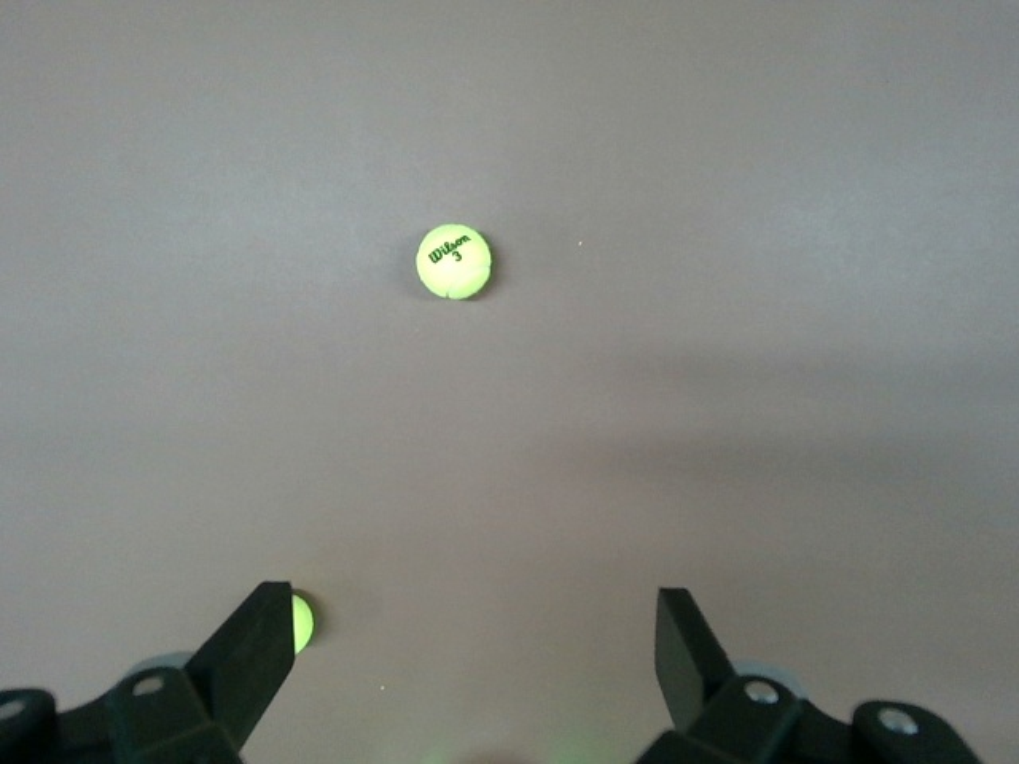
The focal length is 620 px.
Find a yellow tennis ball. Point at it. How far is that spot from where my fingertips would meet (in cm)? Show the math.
Where the fingertips would meet: pixel (475, 622), depth ≈ 16.4 cm
Yellow tennis ball: pixel (454, 255), depth ≈ 55.1 cm
Forward = object depth - fingertip depth = 55.1 - 16.4 = 38.7 cm
Right of the fingertips ≈ -4.3 cm
Down from the fingertips ≈ -18.1 cm
Straight-line distance = sqrt(forward^2 + right^2 + down^2) = sqrt(38.7^2 + (-4.3)^2 + (-18.1)^2) = 42.9 cm
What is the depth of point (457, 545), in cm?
66.0
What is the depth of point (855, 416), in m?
0.630
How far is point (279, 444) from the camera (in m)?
0.644
